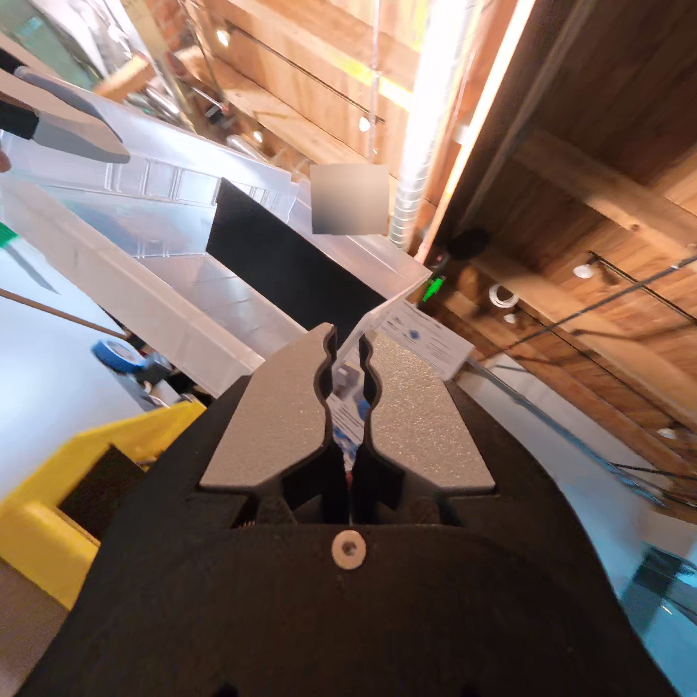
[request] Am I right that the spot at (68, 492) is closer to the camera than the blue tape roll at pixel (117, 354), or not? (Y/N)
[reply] Y.
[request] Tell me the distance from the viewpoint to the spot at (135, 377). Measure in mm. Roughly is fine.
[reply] 657
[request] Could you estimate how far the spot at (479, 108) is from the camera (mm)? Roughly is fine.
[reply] 1328
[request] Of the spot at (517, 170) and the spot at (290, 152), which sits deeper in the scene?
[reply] spot at (290, 152)
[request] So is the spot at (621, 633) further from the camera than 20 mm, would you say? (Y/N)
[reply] Y.
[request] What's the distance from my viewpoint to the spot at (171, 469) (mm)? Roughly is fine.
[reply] 67
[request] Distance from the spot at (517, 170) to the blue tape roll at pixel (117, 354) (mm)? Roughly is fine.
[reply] 3115
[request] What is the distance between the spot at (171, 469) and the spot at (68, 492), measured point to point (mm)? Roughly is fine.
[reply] 333
